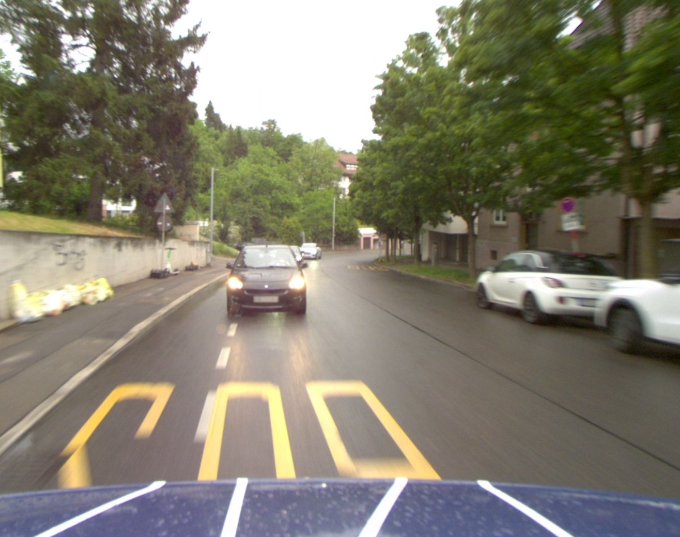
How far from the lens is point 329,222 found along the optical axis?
252 feet

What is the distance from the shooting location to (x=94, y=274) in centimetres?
1115

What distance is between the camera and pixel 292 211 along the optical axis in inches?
2661

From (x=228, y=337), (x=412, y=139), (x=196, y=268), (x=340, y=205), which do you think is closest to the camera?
(x=228, y=337)

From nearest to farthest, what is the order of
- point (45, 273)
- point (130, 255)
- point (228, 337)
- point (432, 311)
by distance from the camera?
point (228, 337)
point (45, 273)
point (432, 311)
point (130, 255)

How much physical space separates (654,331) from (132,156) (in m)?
21.1

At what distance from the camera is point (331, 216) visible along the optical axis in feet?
253

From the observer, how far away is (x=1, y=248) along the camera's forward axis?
22.4 ft

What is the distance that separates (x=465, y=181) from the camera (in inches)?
831

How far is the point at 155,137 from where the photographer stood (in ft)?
66.3

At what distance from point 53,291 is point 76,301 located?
0.54m

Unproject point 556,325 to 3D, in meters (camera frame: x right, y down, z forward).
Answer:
(4.34, 1.16, 11.19)

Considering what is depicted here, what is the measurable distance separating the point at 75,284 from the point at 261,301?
4.45 metres

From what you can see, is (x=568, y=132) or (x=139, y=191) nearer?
(x=568, y=132)

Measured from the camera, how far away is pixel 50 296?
344 inches

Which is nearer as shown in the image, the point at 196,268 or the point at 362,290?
the point at 362,290

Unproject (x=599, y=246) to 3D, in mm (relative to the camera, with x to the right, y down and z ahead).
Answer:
(9015, -891, 19503)

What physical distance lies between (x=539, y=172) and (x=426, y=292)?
5.04 meters

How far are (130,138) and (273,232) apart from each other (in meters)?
44.1

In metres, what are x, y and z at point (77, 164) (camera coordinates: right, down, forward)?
(-10.67, -4.18, 17.07)

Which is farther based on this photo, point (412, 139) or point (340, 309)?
point (412, 139)

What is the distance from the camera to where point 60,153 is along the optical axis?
19793mm

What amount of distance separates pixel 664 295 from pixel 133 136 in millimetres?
17324
